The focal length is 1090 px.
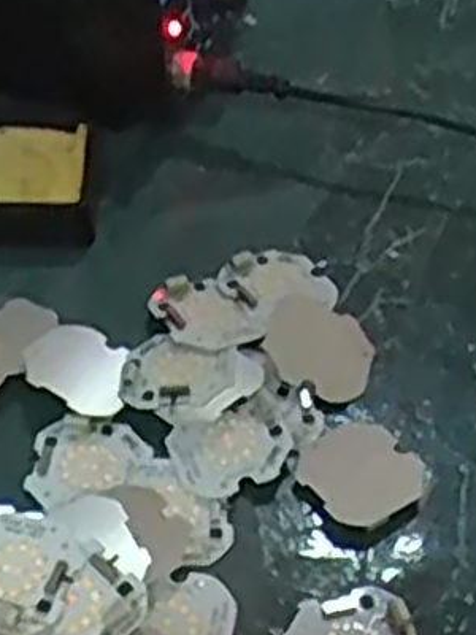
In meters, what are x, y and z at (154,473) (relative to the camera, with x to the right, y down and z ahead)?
(-0.033, 0.062, 0.432)

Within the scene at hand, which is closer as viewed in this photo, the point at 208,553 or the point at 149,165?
the point at 208,553

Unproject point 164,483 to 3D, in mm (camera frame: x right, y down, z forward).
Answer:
(-29, 66, 429)

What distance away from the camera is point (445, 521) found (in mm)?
419

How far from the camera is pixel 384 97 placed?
1.944 ft

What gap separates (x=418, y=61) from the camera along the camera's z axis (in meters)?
0.604

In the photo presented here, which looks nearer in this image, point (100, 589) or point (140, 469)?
point (100, 589)

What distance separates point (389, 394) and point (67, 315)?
0.482 ft

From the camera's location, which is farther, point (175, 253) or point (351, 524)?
point (175, 253)

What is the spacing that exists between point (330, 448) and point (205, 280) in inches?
4.11

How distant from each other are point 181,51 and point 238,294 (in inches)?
5.33

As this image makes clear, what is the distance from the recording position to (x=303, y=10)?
0.627 metres

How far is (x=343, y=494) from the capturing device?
42.3cm

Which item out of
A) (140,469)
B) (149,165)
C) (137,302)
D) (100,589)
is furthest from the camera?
(149,165)

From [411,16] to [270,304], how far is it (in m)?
0.246

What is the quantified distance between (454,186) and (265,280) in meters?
0.119

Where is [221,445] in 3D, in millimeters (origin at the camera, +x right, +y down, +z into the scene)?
(-7, 51, 435)

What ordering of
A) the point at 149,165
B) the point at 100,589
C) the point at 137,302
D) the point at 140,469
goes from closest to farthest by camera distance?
the point at 100,589 < the point at 140,469 < the point at 137,302 < the point at 149,165

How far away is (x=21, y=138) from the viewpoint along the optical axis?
540mm

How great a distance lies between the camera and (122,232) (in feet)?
1.699

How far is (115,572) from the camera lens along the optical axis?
384 millimetres

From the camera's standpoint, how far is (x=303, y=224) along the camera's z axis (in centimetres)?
52.2

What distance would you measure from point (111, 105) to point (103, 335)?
143mm
